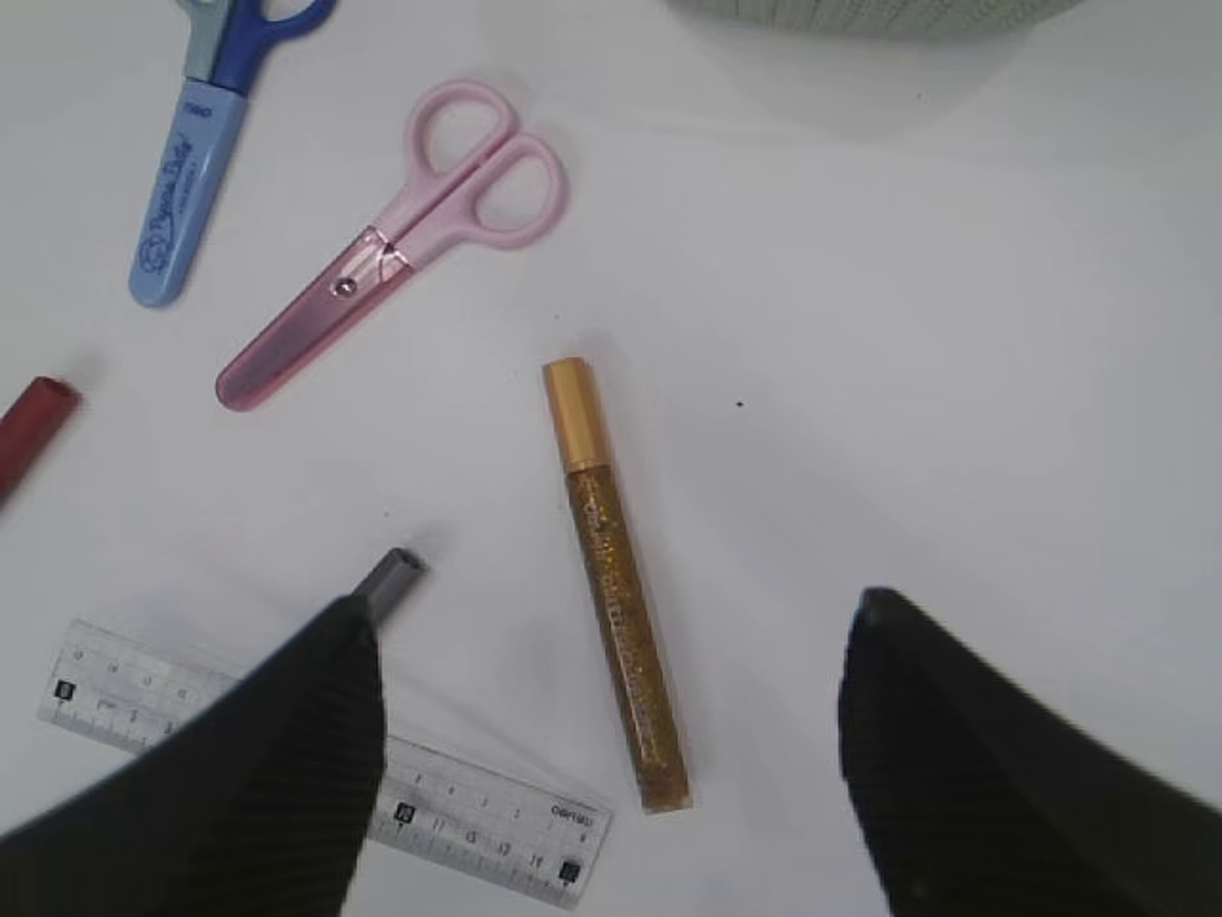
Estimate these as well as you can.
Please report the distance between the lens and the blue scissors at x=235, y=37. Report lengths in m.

0.281 m

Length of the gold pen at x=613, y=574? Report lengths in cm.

12.8 cm

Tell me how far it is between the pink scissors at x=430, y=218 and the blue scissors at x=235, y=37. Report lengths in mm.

80 mm

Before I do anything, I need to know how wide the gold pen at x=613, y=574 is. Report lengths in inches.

0.5 in

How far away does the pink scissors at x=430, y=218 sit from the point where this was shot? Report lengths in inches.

10.9 in

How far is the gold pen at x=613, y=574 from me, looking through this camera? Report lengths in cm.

26.1 cm

